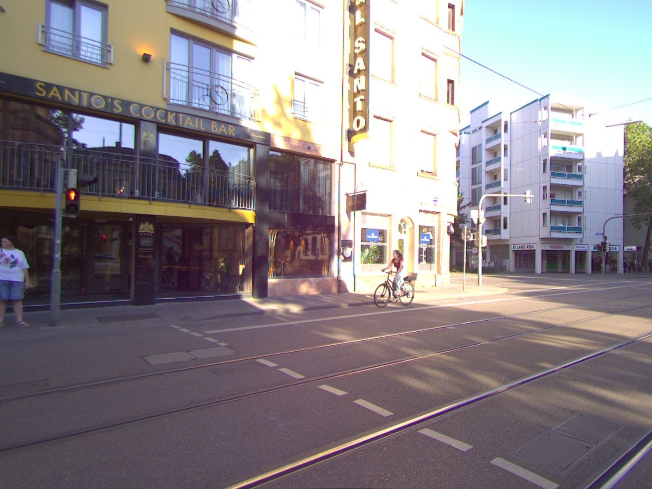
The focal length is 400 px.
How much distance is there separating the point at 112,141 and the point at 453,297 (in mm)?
11537

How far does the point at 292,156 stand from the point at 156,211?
5437 mm

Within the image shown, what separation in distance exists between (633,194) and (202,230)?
59500 millimetres

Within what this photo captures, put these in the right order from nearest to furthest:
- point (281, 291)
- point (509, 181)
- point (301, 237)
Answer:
point (281, 291)
point (301, 237)
point (509, 181)

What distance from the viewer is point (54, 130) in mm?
10595

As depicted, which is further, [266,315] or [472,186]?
[472,186]

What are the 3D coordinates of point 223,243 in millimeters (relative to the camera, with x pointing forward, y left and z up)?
(16740, 4210, 32)

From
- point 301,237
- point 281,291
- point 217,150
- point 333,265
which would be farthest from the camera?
point 301,237

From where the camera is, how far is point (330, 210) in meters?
15.5

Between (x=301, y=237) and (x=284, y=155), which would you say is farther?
(x=301, y=237)

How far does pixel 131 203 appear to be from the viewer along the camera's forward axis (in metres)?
10.7

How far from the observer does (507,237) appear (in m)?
46.6

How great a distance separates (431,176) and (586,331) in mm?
12266

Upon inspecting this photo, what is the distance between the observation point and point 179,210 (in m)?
11.5

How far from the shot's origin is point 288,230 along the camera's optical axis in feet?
58.4

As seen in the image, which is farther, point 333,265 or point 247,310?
point 333,265

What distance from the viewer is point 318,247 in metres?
16.4

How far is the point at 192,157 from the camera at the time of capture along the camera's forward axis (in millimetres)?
12586

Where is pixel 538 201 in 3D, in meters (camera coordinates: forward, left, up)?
(42.26, -22.92, 4.45)

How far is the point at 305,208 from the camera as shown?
15.0 metres

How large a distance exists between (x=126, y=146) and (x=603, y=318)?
43.0 feet

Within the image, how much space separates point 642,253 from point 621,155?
1593 cm

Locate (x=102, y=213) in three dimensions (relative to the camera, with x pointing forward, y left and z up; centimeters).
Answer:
(1238, 667, 88)
